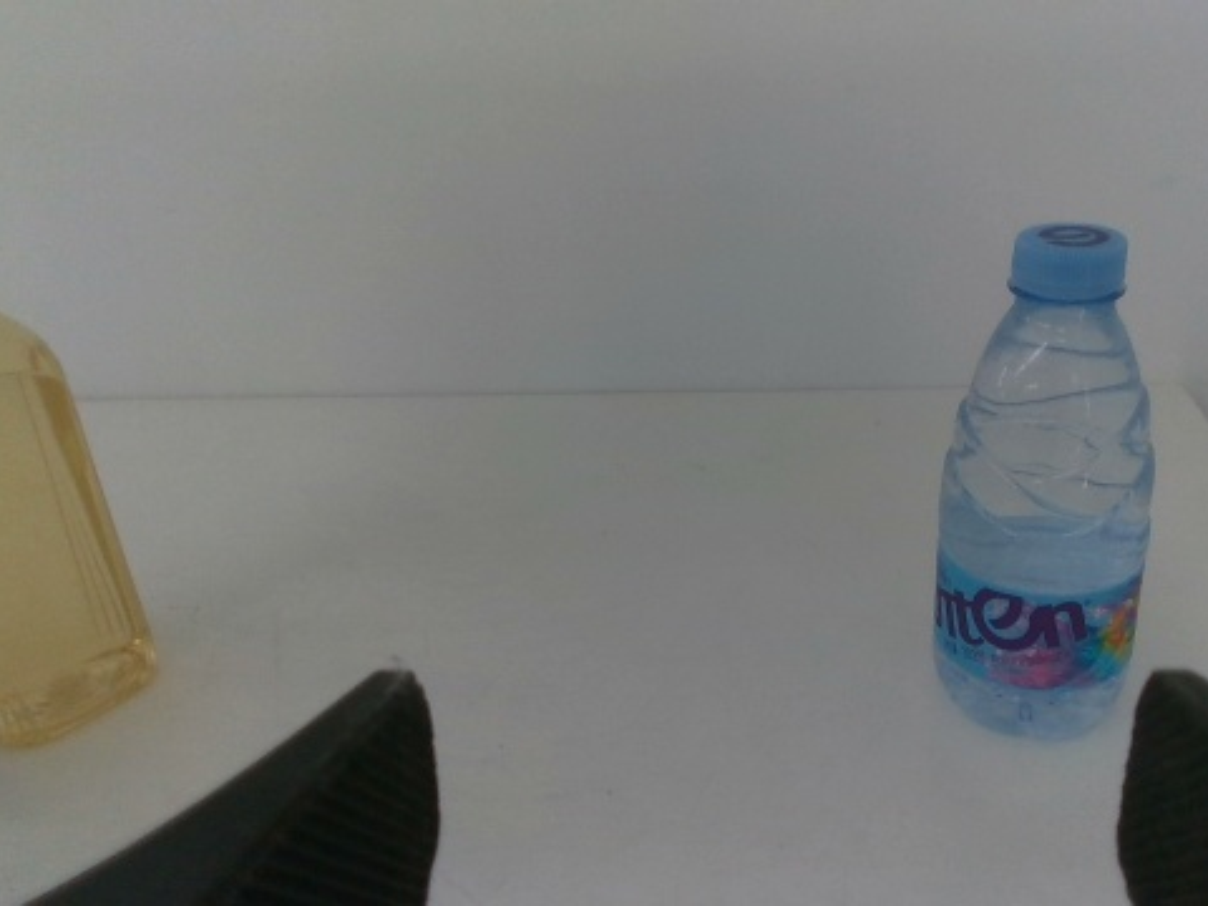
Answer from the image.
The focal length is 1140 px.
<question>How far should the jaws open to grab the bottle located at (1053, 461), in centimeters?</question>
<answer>A grasp on the bottle located at (1053, 461) requires a jaw opening of about 6.1 centimeters.</answer>
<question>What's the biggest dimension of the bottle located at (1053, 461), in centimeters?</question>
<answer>The length of the bottle located at (1053, 461) is about 16.3 centimeters.</answer>
